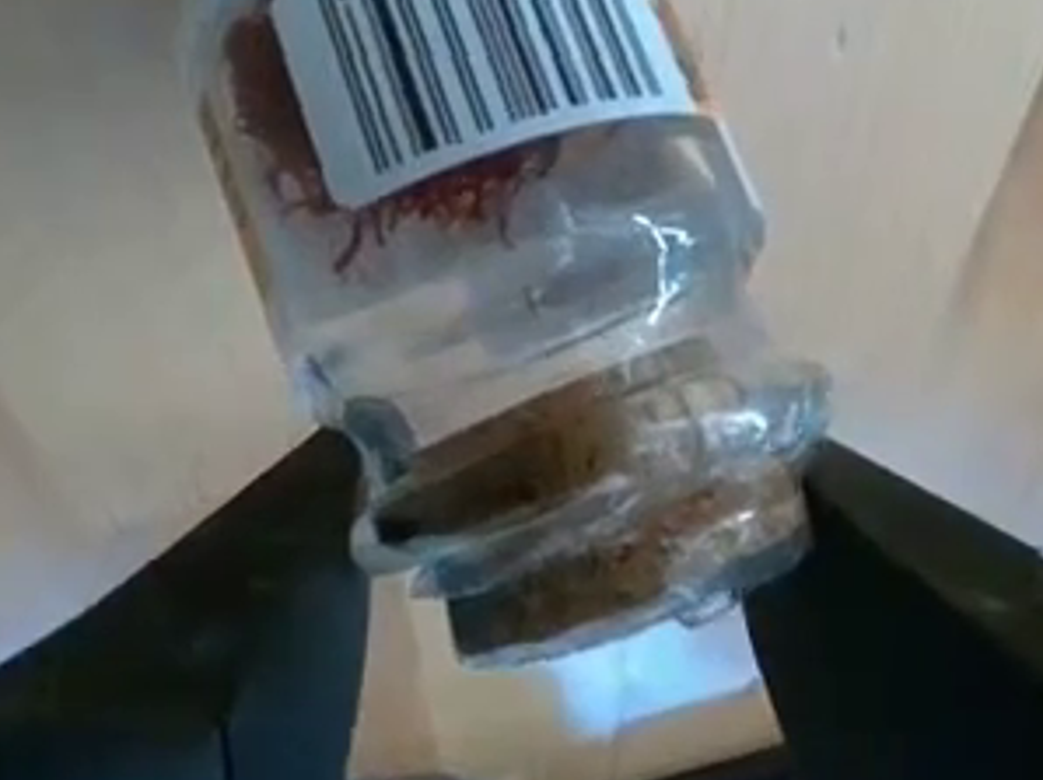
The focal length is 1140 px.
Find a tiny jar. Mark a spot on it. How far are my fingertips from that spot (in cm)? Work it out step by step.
Where the fingertips would meet: pixel (541, 486), depth ≈ 10.9 cm
Tiny jar: pixel (491, 201), depth ≈ 8.2 cm
Ahead = object depth - fingertip depth = 8.2 - 10.9 = -2.7 cm
Right of the fingertips ≈ -0.6 cm
Down from the fingertips ≈ -2.5 cm
Distance = √(ahead² + right² + down²) = √((-2.7)² + (-0.6)² + (-2.5)²) = 3.7 cm
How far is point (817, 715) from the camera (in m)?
0.086
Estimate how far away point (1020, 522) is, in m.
0.234
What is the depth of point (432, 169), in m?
0.082
